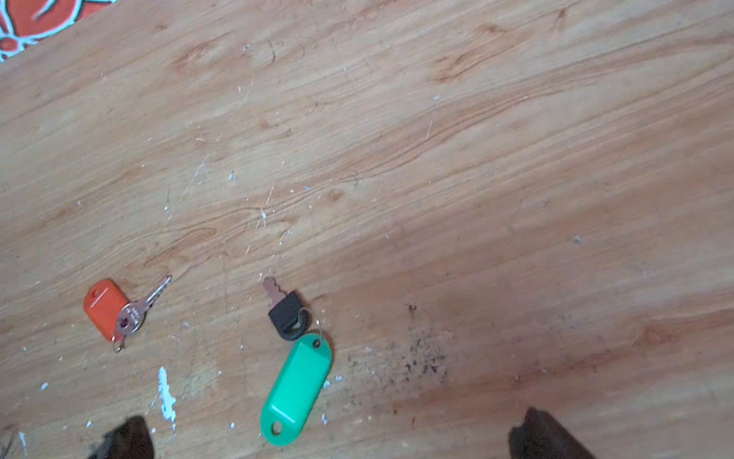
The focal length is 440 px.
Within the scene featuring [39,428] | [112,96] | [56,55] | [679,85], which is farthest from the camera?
[56,55]

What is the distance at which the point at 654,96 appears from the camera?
0.226 meters

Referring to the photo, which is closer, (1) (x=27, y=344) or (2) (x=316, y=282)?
(2) (x=316, y=282)

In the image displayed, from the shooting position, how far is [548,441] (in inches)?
3.71

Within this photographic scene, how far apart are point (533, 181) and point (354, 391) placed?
131mm

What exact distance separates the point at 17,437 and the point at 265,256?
0.575ft

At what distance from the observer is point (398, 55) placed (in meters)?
0.292

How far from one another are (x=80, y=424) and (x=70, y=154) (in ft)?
0.718

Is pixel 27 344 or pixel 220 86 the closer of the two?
pixel 27 344

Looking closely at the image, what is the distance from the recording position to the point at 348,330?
22.1 cm

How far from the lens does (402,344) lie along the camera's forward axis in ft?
0.692

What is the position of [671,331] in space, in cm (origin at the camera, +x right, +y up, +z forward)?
(11.9, -3.7, 18.4)

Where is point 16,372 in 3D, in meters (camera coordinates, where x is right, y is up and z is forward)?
(-0.226, -0.085, 0.272)

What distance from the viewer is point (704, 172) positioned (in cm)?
20.5

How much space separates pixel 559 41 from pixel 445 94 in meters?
0.071

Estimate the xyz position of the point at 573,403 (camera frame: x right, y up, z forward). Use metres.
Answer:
(0.081, -0.063, 0.183)

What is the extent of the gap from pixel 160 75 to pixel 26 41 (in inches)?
11.33

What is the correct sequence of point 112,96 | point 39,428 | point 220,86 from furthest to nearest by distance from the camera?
point 112,96
point 220,86
point 39,428

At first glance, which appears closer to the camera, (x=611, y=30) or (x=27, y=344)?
(x=611, y=30)

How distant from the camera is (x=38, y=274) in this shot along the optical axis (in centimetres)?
30.4

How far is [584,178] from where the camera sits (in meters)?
0.219

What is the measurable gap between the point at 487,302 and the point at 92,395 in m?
0.224

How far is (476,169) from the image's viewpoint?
238 millimetres
